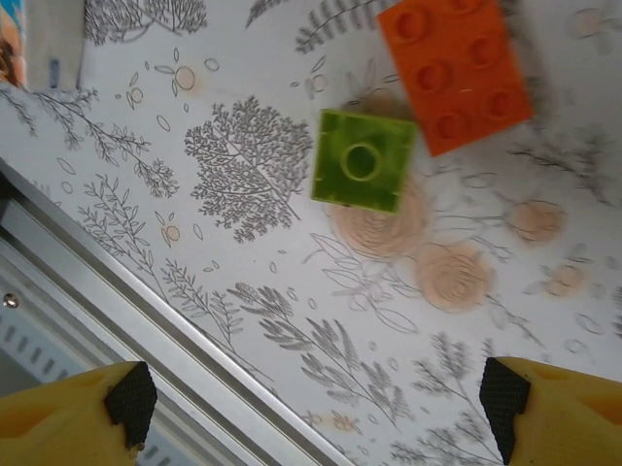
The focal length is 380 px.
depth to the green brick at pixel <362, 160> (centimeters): 13.0
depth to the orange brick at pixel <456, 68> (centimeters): 11.3
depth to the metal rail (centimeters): 21.3
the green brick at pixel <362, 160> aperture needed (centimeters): 3.1
